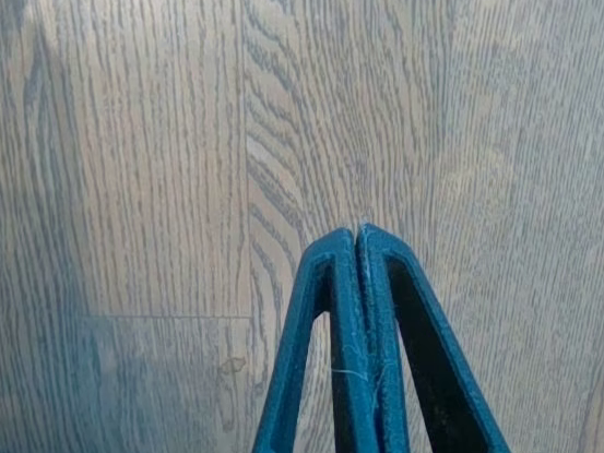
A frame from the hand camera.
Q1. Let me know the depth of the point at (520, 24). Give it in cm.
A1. 42.9

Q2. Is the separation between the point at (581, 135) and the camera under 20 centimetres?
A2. No.

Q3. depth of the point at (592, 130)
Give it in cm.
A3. 44.8

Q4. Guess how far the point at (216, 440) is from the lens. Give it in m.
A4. 0.537

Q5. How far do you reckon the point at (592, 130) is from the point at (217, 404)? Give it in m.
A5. 0.323

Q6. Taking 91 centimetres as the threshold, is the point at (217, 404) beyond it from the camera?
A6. No.

